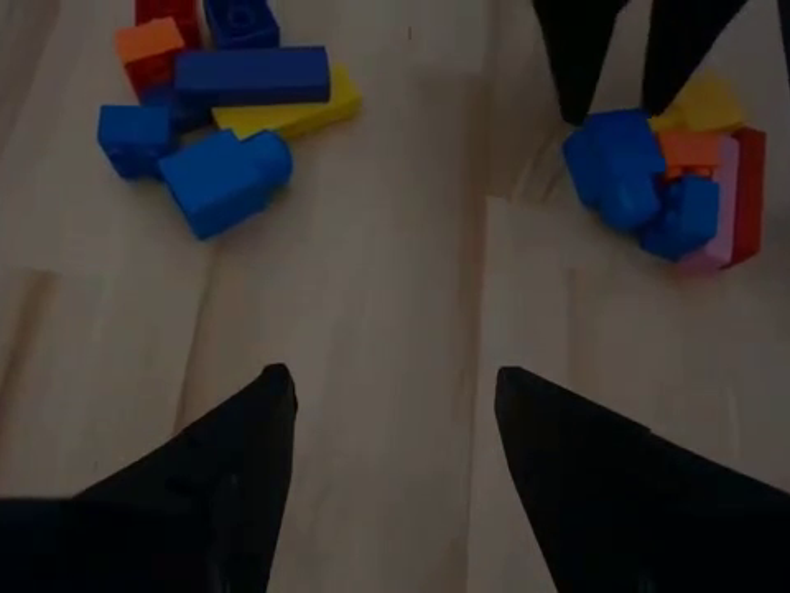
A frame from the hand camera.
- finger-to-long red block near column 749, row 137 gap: 305mm
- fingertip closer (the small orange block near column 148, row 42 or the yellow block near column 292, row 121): The yellow block
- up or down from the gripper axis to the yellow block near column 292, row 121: Up
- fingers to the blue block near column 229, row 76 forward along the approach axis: 192mm
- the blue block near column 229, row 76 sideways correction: Left by 73mm
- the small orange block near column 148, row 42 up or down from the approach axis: Up
